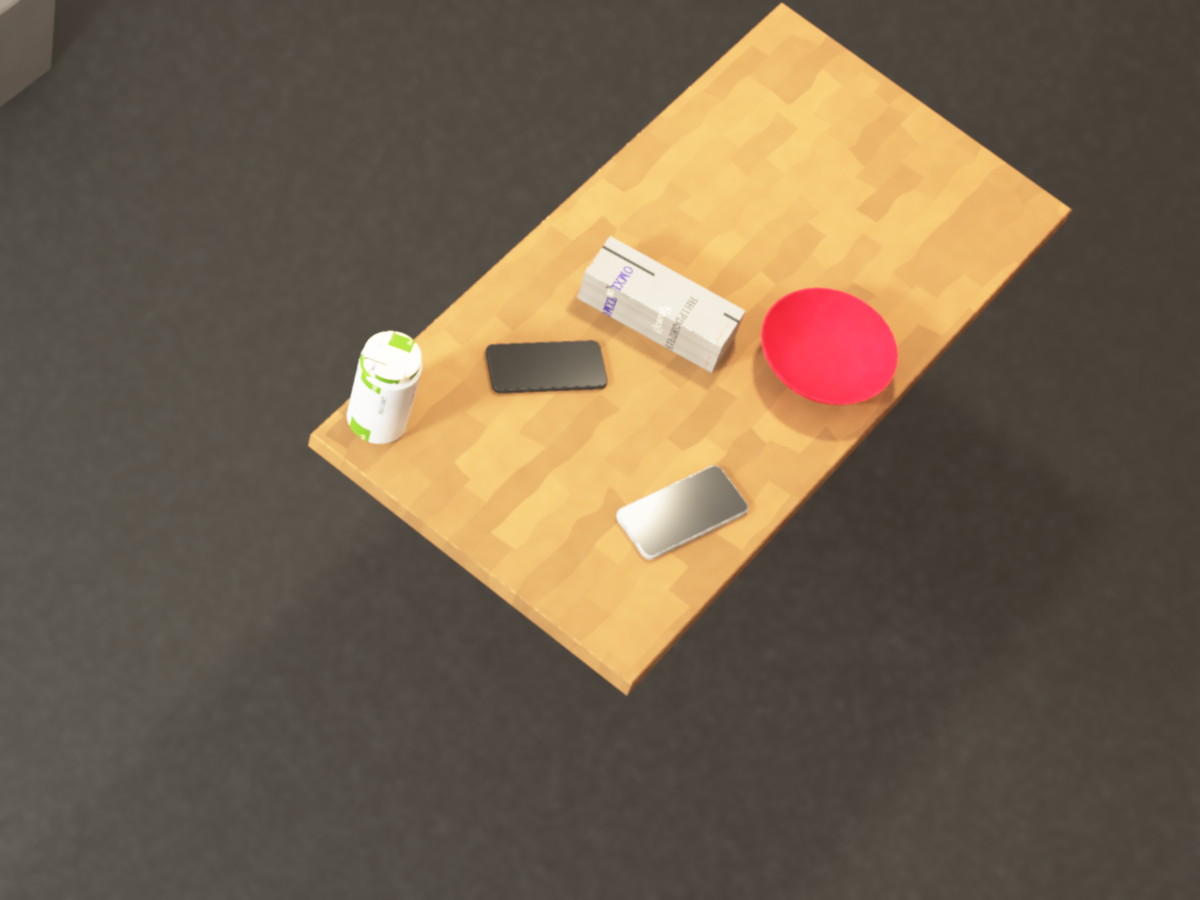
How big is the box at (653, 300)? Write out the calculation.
Real span ≈ 20.5 cm
Edge pixels: (590, 265), (730, 343)
Apparent span = sqrt((730 - 590)^2 + (343 - 265)^2) = 160 px
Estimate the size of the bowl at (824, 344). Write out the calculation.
Real span ≈ 17.9 cm
Edge pixels: (766, 315), (891, 377)
Apparent span = sqrt((891 - 766)^2 + (377 - 315)^2) = 140 px
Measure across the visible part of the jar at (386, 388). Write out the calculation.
Real span ≈ 7.3 cm
Edge pixels: (355, 380), (414, 395)
Apparent span = sqrt((414 - 355)^2 + (395 - 380)^2) = 61 px
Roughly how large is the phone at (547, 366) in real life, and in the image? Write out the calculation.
Real span ≈ 14.8 cm
Edge pixels: (488, 369), (603, 364)
Apparent span = sqrt((603 - 488)^2 + (369 - 364)^2) = 115 px
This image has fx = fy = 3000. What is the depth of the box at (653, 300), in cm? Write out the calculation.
Depth = focal length * real span / apparent span = 3000 * 20.5 / 160 = 384.4 cm
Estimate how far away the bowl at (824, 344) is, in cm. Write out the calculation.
Depth = focal length * real span / apparent span = 3000 * 17.9 / 140 = 383.6 cm
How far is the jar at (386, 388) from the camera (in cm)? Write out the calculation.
Depth = focal length * real span / apparent span = 3000 * 7.3 / 61 = 359.0 cm
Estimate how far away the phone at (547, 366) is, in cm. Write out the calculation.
Depth = focal length * real span / apparent span = 3000 * 14.8 / 115 = 386.1 cm
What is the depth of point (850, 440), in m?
3.81
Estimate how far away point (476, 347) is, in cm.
377.2
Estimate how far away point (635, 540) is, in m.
3.65
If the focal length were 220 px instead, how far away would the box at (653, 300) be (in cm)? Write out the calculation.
Depth = focal length * real span / apparent span = 220 * 20.5 / 160 = 28.2 cm
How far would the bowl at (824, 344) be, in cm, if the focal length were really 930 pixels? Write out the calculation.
Depth = focal length * real span / apparent span = 930 * 17.9 / 140 = 118.9 cm
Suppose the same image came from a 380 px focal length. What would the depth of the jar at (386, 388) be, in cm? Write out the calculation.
Depth = focal length * real span / apparent span = 380 * 7.3 / 61 = 45.5 cm
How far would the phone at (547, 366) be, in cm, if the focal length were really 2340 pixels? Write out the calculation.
Depth = focal length * real span / apparent span = 2340 * 14.8 / 115 = 301.1 cm
